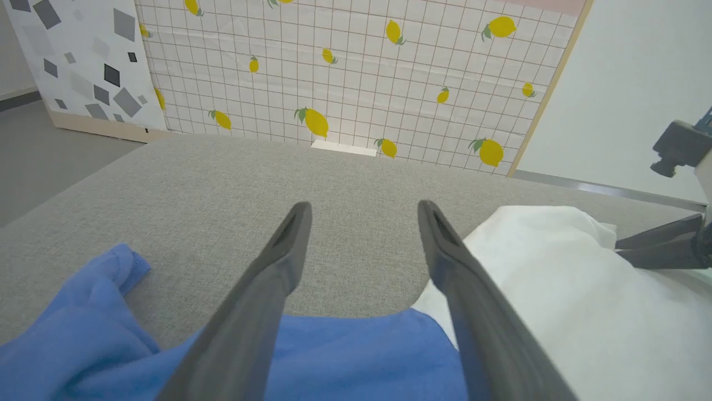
What is the depth value of the blue sleeve near x=361, y=356, in cm?
Answer:
It's roughly 16.5 cm from the lens.
Depth reading at the lemon-print panel near x=345, y=72, in cm?
Answer:
Roughly 82.1 cm.
hey which is further back, the surface at x=647, y=191 or the surface at x=631, y=65
Answer:
the surface at x=647, y=191
For this photo, is the surface at x=595, y=92 or the surface at x=440, y=16 closer to the camera?
Answer:
Pretty sure it's the surface at x=440, y=16.
From this vantage point, how far off is the surface at x=248, y=23, in cm?
Answer:
Roughly 77.8 cm.
At what distance from the camera does the surface at x=514, y=52 appear, in cm?
Answer:
The depth is 73.3 cm.
What's the 3D distance the lemon-print panel near x=345, y=72 to the surface at x=631, y=65, in cm?
Answer:
Roughly 93.2 cm.
